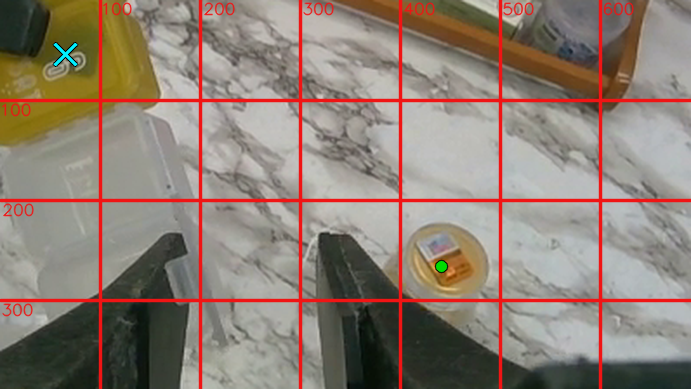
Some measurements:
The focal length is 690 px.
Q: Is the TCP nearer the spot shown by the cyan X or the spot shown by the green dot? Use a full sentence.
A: In the comparison of the spot shown by the cyan X and the spot shown by the green dot, the gripper's nearest is the spot shown by the cyan X.
